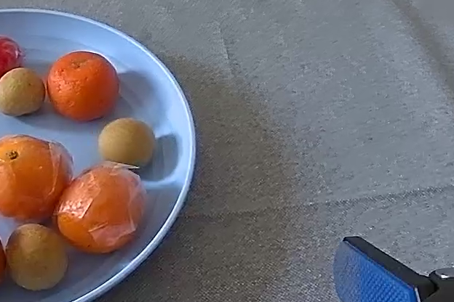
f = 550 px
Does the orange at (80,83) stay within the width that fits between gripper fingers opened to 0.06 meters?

Yes.

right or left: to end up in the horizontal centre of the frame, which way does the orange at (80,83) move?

Right.

